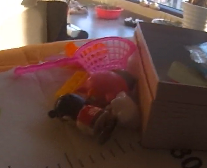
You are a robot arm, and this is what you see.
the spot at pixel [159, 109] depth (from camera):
0.185 meters.
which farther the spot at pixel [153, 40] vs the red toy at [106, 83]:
The spot at pixel [153, 40].
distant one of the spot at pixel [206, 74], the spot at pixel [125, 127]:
The spot at pixel [206, 74].
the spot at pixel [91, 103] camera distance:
0.229 meters.
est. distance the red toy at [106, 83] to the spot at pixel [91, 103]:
0.033 meters.
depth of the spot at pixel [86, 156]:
0.198 meters.
